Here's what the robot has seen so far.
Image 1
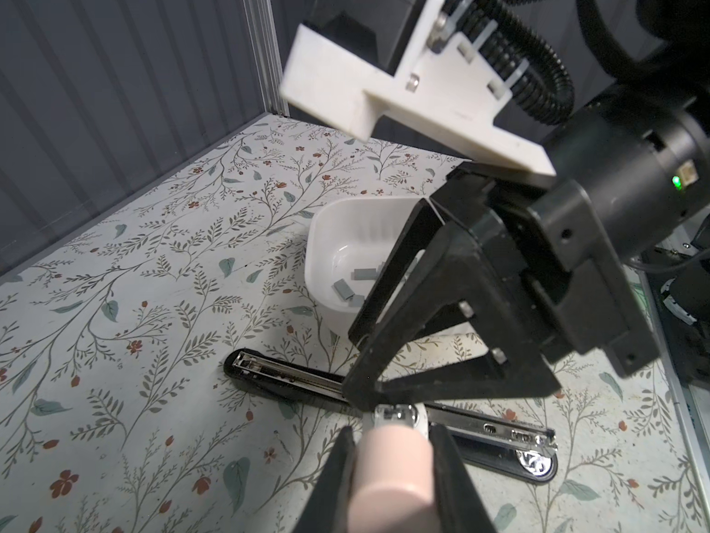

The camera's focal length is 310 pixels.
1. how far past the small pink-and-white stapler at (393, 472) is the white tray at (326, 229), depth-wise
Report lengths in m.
0.306
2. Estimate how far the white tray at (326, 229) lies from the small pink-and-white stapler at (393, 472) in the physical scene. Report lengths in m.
0.320
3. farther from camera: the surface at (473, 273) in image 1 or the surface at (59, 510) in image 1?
surface at (59, 510) in image 1
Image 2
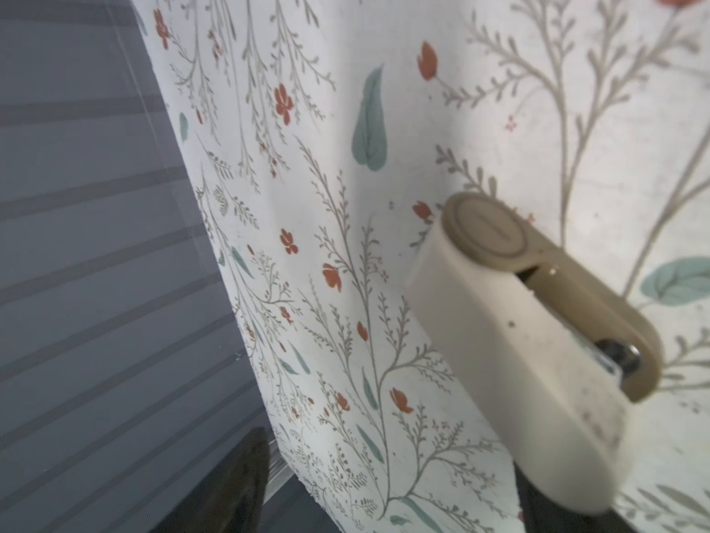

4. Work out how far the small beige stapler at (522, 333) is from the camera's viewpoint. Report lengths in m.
0.062
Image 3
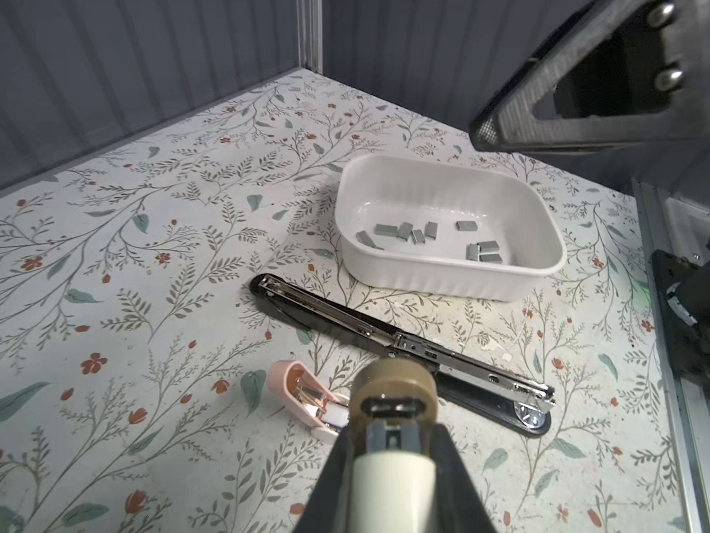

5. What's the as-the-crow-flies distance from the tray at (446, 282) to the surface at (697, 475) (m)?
0.265
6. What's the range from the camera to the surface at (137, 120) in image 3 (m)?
0.508
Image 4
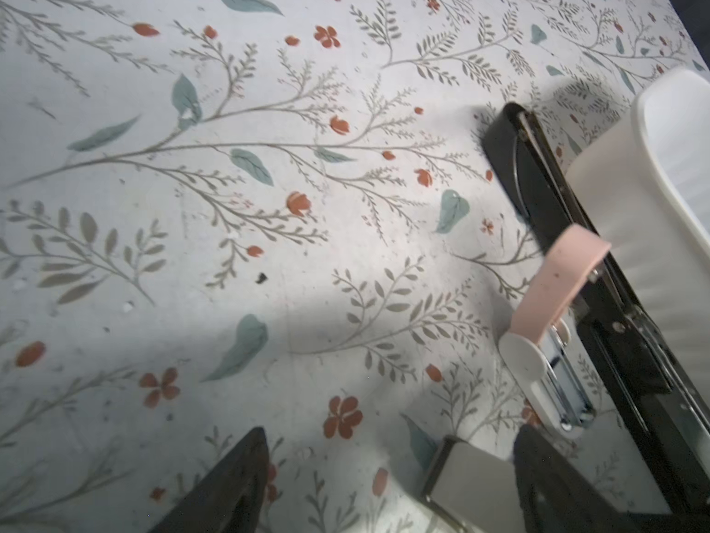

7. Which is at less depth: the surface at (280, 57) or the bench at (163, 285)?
bench at (163, 285)
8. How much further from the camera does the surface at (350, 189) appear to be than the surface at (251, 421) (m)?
0.042
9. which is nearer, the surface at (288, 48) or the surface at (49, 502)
surface at (49, 502)
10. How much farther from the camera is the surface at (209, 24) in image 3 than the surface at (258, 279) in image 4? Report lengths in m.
0.393
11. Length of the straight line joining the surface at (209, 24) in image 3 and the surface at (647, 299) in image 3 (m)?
0.749
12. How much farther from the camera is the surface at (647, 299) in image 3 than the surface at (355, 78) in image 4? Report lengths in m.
0.163
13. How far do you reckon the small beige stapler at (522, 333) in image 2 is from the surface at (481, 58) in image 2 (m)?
0.064
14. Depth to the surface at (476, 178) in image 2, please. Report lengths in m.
0.089
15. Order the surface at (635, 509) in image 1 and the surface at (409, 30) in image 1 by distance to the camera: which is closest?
surface at (409, 30) in image 1
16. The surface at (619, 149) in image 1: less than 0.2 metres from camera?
Yes.
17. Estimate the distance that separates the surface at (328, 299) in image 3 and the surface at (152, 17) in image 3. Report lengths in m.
0.456
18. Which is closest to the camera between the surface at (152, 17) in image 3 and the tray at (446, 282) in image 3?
tray at (446, 282) in image 3
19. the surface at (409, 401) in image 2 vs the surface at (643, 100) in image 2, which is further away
surface at (409, 401) in image 2
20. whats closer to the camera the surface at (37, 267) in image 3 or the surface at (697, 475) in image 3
surface at (697, 475) in image 3
